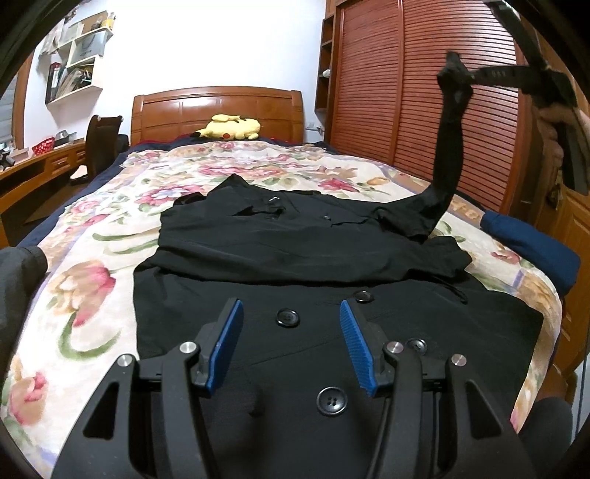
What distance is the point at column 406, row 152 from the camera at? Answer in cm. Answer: Roughly 100.7 cm
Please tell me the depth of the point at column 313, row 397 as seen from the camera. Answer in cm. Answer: Roughly 14.1 cm
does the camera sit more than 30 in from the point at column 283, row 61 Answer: Yes
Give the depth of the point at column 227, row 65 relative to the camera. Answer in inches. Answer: Roughly 55.7 in
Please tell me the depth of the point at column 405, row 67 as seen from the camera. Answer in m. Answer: Roughly 0.812 m
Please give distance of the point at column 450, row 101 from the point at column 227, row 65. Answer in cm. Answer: Roughly 194.8 cm
